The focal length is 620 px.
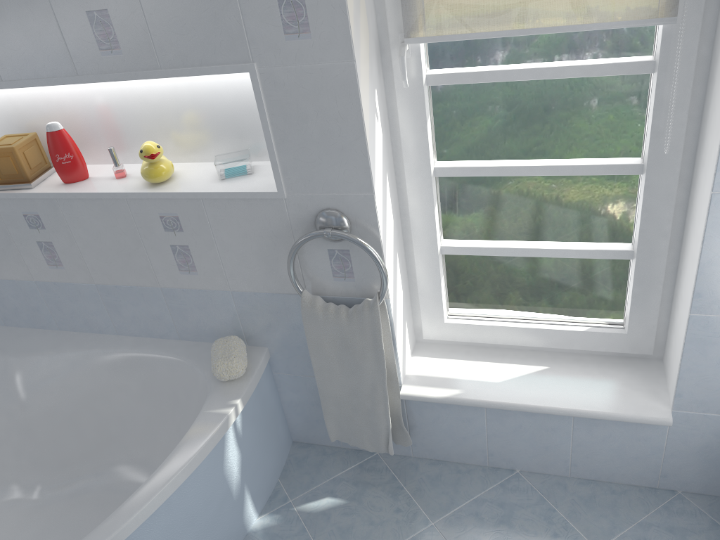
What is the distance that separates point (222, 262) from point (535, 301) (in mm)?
944

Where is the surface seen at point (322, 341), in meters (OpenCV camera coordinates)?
(-0.11, 0.21, 1.83)

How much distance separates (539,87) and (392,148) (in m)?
0.42

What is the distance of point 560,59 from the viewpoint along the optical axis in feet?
4.83

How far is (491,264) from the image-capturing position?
1842 millimetres

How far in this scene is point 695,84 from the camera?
4.69 ft

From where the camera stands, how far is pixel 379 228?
1.64 metres

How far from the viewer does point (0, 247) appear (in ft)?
6.86

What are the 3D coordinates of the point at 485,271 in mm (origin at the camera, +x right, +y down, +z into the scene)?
(375, 3, 1862)

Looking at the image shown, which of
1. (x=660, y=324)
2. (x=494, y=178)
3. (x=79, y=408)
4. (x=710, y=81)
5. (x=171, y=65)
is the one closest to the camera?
(x=710, y=81)

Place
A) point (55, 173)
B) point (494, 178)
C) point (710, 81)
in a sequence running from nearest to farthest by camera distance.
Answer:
1. point (710, 81)
2. point (494, 178)
3. point (55, 173)

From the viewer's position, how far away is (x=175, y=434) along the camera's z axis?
210 centimetres

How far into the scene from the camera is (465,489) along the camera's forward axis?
1.98 meters

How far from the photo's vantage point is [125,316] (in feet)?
6.95

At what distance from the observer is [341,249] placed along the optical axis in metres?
1.71

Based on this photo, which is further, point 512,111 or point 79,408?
point 79,408

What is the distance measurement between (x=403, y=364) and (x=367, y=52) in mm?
946

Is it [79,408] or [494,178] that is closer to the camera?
[494,178]

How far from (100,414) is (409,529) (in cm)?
112

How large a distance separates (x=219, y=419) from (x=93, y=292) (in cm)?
69

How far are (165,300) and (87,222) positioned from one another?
34 cm

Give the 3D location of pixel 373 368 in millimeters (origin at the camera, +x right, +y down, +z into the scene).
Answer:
(38, 289, 1824)

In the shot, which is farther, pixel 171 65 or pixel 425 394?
pixel 425 394
